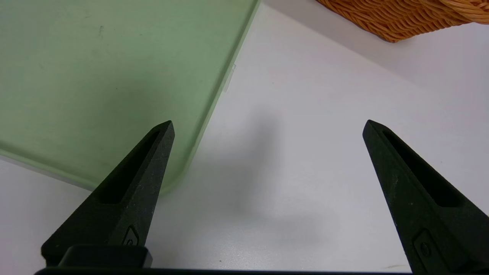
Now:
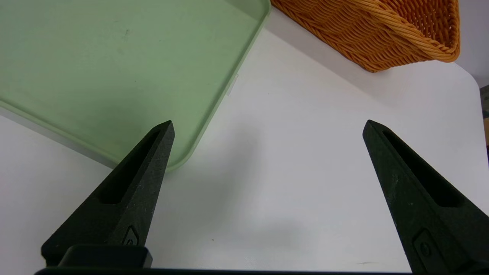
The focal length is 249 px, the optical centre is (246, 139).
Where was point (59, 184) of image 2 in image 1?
[44, 218]
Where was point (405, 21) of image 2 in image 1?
out of view
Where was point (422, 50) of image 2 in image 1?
[458, 13]
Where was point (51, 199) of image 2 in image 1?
[36, 236]
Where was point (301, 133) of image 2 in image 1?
[312, 126]
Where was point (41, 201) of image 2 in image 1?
[26, 240]
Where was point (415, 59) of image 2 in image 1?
[447, 23]
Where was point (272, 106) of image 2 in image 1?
[277, 98]
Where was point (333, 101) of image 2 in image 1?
[348, 82]
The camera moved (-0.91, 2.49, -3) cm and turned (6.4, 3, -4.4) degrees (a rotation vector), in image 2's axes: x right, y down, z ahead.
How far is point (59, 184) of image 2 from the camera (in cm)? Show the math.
In image 1: (44, 218)
Lens distortion: small
Without the rotation = (44, 218) rotated by (-6.4, -3, 4.4) degrees = (5, 236)
Disparity in x = 5 − 59 = -54 px
Pixels from centre = 5 − 246 = -241 px
Depth = (focal length × move right − pixels from centre × move ahead) ÷ disparity = (249 × (-0.91) − (-241) × (-3)) ÷ (-54) = (-226.59 − 723) ÷ (-54) = -949.59 ÷ (-54) = 17.6 cm
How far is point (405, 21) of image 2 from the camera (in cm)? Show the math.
In image 1: out of view, so can't triangulate
Depth ≈ 25.7 cm
